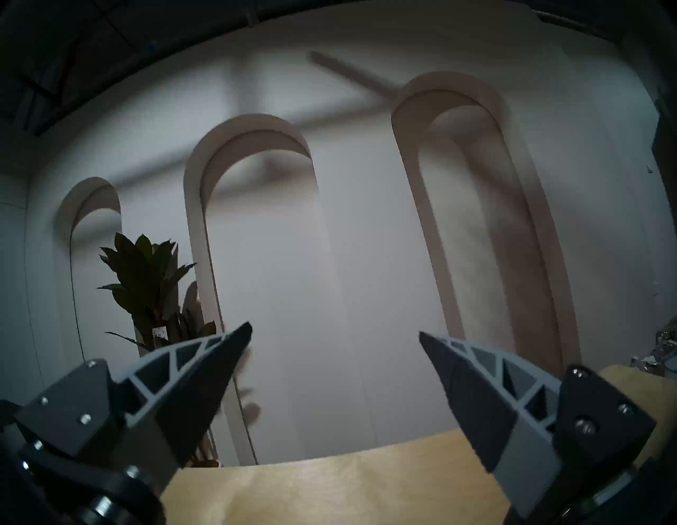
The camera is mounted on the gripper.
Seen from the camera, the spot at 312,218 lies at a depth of 160cm.
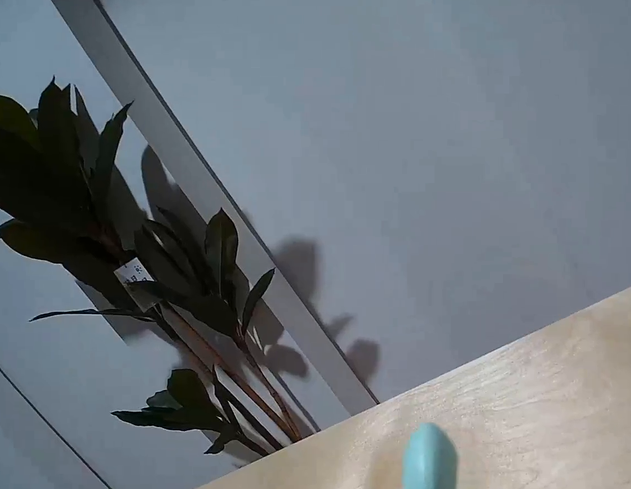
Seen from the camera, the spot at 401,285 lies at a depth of 165cm.
